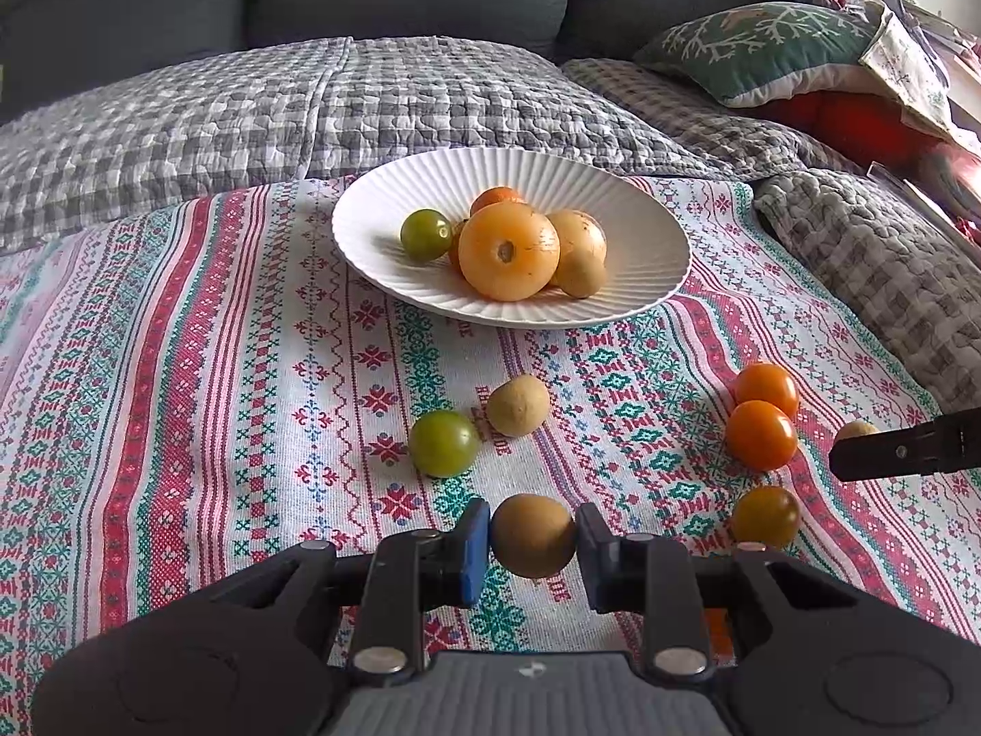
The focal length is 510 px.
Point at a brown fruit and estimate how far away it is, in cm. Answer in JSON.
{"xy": [533, 534], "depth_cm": 13.2}
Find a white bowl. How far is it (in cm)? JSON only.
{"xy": [615, 201], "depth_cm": 33.3}
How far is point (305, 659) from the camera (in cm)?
5.8
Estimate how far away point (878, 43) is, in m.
0.41
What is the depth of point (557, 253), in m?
0.25
